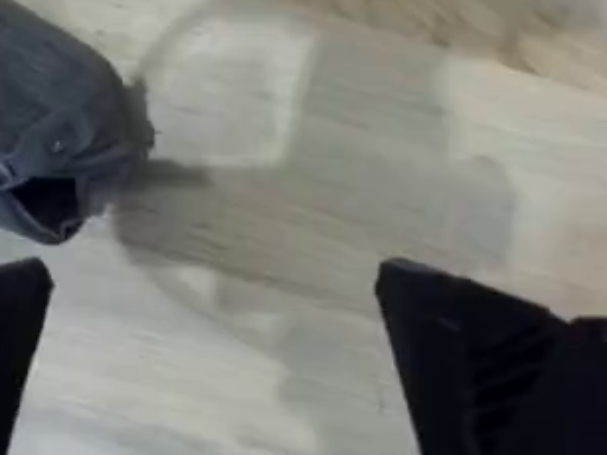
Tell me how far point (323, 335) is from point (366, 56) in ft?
0.46

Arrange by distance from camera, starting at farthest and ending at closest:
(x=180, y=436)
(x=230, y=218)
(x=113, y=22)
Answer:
1. (x=180, y=436)
2. (x=230, y=218)
3. (x=113, y=22)

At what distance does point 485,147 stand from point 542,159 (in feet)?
0.09

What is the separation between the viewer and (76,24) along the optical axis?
0.33 m

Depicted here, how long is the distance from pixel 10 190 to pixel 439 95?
20.1 cm

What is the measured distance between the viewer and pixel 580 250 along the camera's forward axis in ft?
1.24

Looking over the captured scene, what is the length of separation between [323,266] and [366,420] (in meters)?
0.09

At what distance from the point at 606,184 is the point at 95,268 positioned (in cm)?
25.4

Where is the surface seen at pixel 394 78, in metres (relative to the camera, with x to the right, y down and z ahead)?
(0.042, -0.070, 0.350)

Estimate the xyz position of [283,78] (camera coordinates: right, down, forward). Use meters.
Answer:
(-0.010, -0.071, 0.346)

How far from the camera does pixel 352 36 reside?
0.34 meters

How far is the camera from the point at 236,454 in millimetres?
392

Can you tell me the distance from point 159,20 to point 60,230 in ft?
0.36

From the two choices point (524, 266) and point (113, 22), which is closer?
point (113, 22)

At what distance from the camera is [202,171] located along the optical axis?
0.35 metres

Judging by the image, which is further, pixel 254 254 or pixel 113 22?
pixel 254 254

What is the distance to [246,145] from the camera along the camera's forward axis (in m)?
0.35

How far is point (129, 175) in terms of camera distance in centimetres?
35.1

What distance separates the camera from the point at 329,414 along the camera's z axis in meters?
0.39

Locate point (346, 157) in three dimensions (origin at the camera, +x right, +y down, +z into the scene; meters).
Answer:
(0.020, -0.034, 0.357)

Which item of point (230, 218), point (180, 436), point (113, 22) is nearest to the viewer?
point (113, 22)

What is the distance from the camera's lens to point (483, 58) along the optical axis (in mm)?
351

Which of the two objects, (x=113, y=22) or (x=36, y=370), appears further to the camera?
(x=36, y=370)
